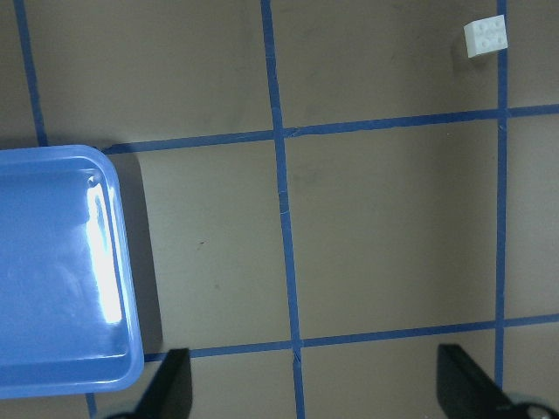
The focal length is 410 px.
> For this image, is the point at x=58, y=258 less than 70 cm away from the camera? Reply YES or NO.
YES
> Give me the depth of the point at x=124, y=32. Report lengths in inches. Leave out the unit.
16.0
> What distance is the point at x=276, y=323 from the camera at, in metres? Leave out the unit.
0.464
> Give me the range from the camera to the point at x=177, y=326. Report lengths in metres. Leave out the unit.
0.462
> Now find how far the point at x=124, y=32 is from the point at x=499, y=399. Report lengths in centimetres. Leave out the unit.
43.2
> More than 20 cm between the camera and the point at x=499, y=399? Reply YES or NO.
NO
